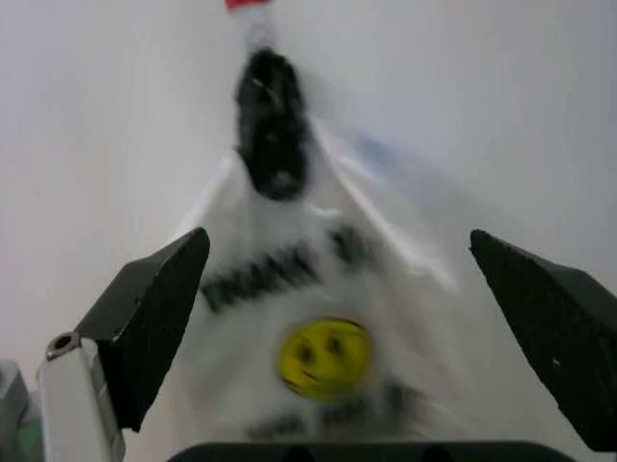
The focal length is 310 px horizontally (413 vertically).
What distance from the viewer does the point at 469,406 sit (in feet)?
1.11

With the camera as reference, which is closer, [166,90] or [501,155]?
[501,155]

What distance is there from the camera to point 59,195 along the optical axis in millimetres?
518

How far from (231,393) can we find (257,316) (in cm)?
9.3

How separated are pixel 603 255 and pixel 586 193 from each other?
0.05 m

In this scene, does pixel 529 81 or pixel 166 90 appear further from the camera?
pixel 166 90

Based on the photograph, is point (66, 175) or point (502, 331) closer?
point (502, 331)

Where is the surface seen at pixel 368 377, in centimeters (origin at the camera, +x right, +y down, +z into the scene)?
(7.3, 12.3, 35.3)

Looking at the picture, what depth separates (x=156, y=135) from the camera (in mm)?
436

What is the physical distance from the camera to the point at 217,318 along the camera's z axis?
15.20 inches

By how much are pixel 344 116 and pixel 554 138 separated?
20.6cm

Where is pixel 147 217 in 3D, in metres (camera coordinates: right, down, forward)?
(-0.233, -0.018, 0.464)

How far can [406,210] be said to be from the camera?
1.117ft

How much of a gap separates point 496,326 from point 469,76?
20.3cm

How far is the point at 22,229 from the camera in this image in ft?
1.85

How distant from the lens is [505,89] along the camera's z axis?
0.30 metres

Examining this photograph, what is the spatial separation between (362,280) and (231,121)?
0.22m

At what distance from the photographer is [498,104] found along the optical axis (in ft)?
1.01

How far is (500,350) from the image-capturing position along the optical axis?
13.53 inches

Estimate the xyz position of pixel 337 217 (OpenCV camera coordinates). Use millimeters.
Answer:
(36, -13, 338)

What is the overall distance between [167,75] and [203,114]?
0.07 meters
